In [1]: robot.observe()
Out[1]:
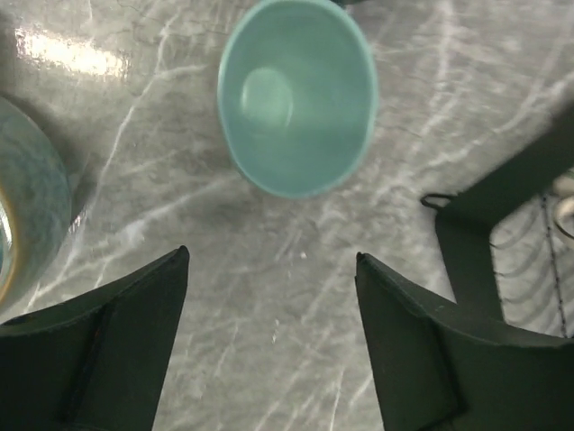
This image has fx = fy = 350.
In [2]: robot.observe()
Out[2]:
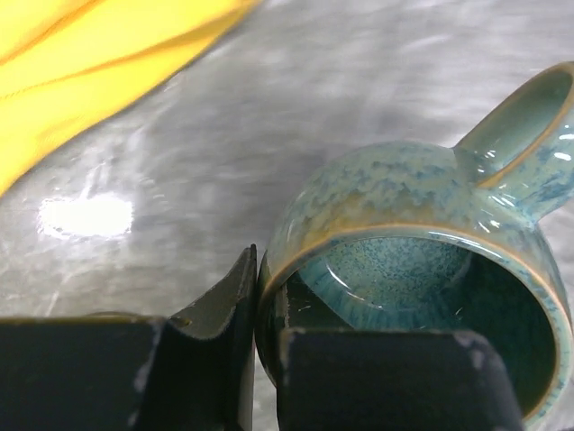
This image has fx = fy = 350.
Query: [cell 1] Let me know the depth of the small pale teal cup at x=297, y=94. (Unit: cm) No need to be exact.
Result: Close to 23 centimetres.
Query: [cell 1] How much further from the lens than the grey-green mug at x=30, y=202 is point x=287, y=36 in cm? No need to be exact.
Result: 6 centimetres more distance.
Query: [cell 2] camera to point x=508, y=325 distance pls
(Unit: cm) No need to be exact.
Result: Looks like 12 centimetres.
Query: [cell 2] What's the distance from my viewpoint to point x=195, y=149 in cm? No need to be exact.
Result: 20 centimetres from the camera.
